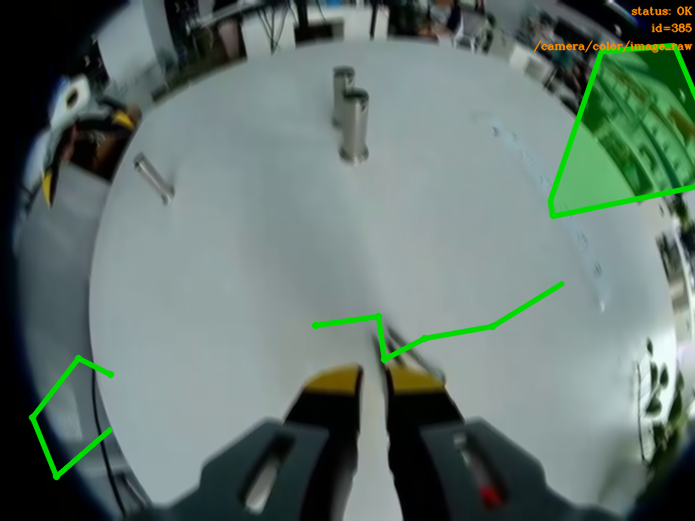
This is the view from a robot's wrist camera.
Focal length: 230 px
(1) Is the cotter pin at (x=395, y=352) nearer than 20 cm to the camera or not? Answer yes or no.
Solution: yes
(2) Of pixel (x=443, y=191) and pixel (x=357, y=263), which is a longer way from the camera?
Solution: pixel (x=443, y=191)
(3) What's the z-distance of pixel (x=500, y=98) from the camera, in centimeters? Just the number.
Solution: 28.6
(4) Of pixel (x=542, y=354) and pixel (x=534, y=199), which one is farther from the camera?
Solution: pixel (x=534, y=199)
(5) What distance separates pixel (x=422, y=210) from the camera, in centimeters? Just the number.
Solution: 17.6
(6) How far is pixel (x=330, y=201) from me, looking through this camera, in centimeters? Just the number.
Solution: 17.5
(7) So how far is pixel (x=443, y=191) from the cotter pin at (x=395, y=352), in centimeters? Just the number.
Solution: 13.7
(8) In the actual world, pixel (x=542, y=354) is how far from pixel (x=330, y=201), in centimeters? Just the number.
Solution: 21.4
